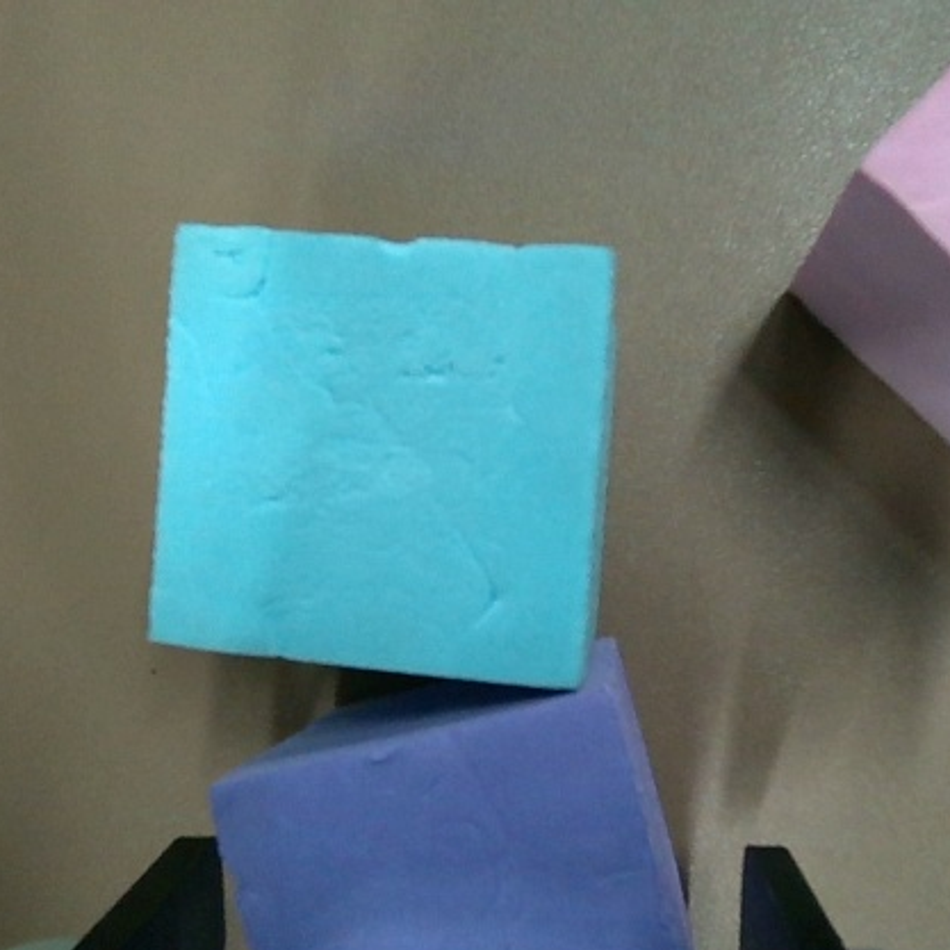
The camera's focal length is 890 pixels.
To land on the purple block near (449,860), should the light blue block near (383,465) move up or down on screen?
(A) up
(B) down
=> B
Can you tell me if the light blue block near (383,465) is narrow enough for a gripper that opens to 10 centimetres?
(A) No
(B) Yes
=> B
